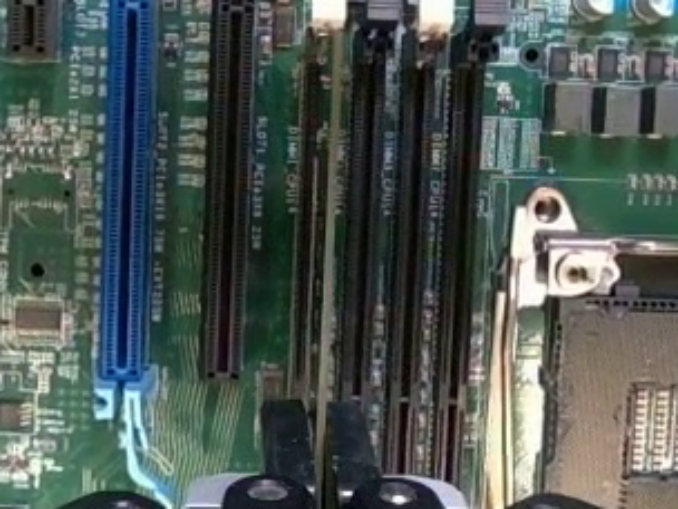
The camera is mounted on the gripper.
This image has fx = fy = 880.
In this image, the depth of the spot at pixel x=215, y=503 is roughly 11.7 centimetres.
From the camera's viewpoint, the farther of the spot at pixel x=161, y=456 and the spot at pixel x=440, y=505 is the spot at pixel x=161, y=456.
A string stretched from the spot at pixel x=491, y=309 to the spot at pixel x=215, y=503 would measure 9.2 centimetres.
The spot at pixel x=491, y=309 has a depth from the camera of 19.2 centimetres.
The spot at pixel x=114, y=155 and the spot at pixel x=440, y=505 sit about 9.7 centimetres from each other.
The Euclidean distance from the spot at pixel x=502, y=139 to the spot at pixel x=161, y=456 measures 9.8 centimetres.
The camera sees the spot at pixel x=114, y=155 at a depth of 17.3 centimetres.
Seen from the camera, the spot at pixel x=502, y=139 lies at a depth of 18.7 centimetres.
